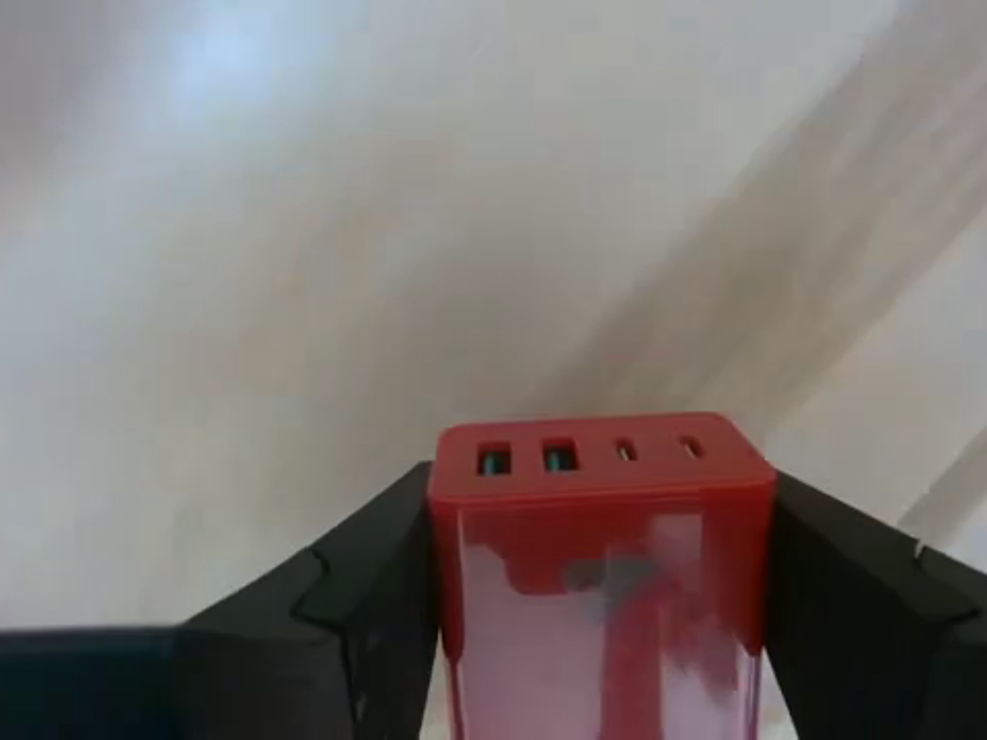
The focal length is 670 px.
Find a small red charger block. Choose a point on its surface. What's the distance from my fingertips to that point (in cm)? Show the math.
Where the fingertips would meet: pixel (600, 492), depth ≈ 11.0 cm
Small red charger block: pixel (601, 514), depth ≈ 8.4 cm
Ahead = object depth - fingertip depth = 8.4 - 11.0 = -2.6 cm
Right of the fingertips ≈ -0.2 cm
Down from the fingertips ≈ -0.2 cm
Distance = √(ahead² + right² + down²) = √((-2.6)² + (-0.2)² + (-0.2)²) = 2.6 cm
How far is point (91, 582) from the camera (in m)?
0.12
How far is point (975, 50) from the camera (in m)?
0.15
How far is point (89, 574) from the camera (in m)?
0.12
